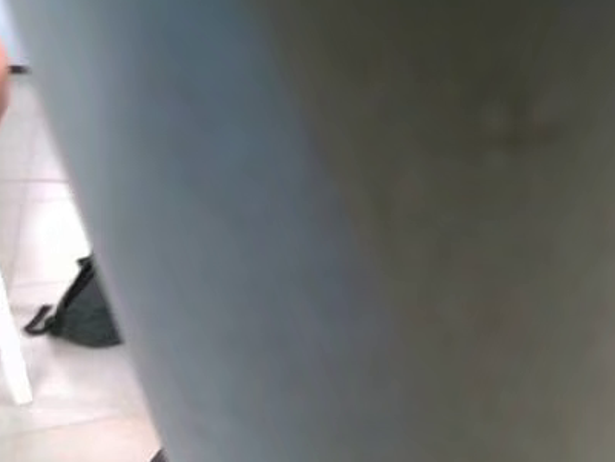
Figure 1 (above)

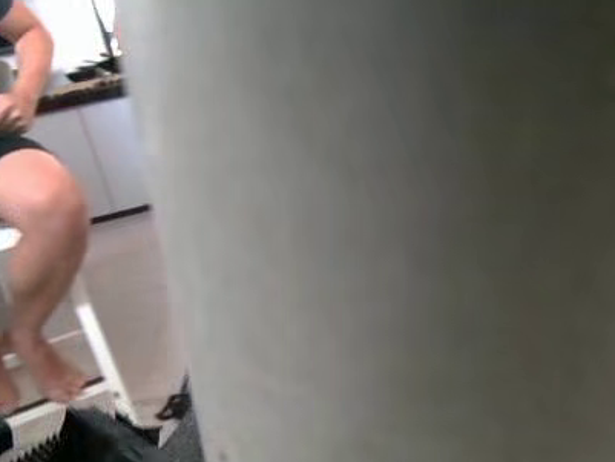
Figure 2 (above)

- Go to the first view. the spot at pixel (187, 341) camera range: 6 centimeters
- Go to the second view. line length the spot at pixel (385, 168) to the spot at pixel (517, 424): 2 centimeters
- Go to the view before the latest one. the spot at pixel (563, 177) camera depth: 4 centimeters
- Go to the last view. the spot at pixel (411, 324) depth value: 4 centimeters
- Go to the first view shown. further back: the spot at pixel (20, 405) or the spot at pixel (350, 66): the spot at pixel (20, 405)
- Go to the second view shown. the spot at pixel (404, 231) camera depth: 4 centimeters
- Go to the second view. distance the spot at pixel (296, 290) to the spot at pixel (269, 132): 1 centimeter
